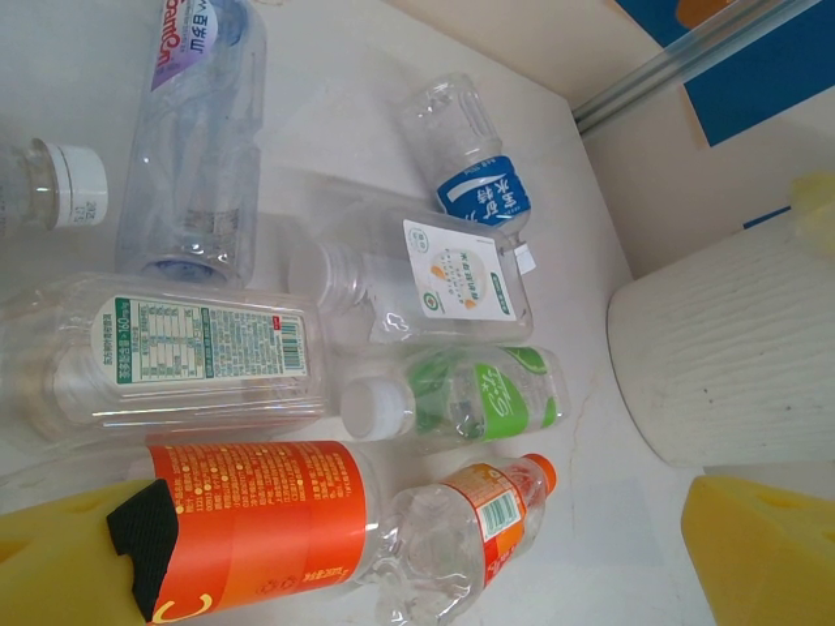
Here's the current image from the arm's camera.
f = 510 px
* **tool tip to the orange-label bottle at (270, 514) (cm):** 10
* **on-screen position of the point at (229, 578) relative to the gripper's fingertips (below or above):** below
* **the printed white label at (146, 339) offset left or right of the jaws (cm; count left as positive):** +9
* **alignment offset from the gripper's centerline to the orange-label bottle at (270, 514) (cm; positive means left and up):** (+5, -7)
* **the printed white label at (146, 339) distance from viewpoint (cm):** 17
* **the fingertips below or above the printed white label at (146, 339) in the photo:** below
